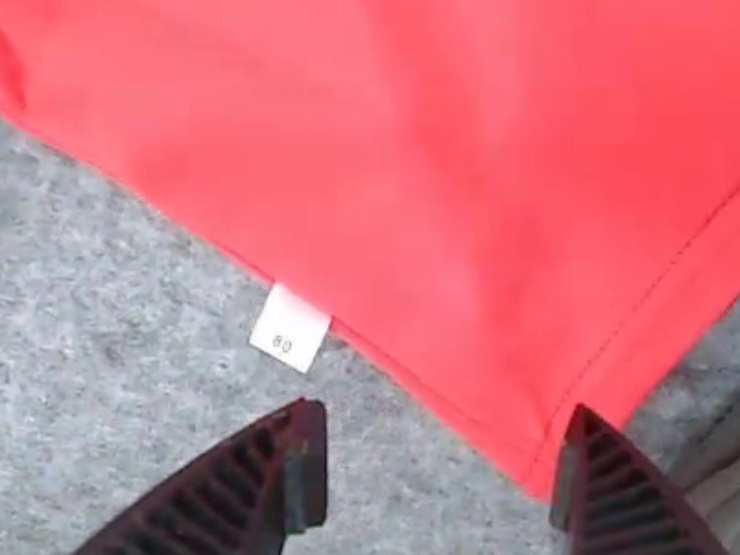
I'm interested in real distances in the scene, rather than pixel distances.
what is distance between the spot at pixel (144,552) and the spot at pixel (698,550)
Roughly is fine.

About 6 cm.

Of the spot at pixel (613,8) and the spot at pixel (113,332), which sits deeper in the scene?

The spot at pixel (113,332) is deeper.

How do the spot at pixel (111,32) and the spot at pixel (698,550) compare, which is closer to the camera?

The spot at pixel (698,550), I think.

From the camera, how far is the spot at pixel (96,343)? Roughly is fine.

21 cm from the camera.

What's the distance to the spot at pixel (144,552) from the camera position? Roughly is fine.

It's 9 cm away.

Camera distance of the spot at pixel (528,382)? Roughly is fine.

It's about 21 cm away.

